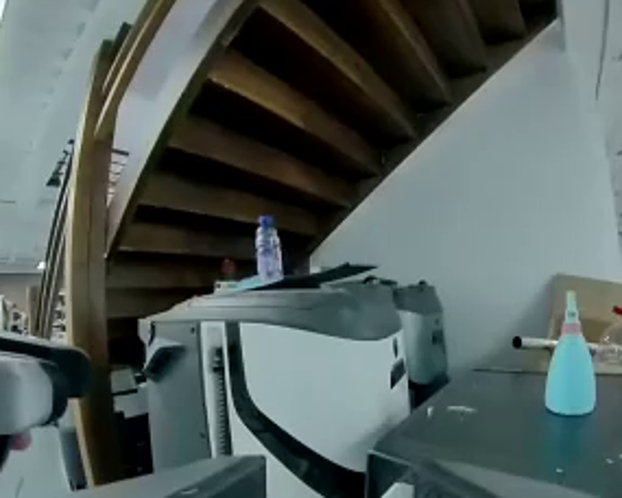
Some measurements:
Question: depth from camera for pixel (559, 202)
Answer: 143.0 cm

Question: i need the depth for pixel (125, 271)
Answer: 158.5 cm

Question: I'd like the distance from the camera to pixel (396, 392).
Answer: 74.8 cm

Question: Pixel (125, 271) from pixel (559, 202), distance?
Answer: 223.8 cm

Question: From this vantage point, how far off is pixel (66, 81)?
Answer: 189.1 cm

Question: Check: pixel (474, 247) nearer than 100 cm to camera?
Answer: nope

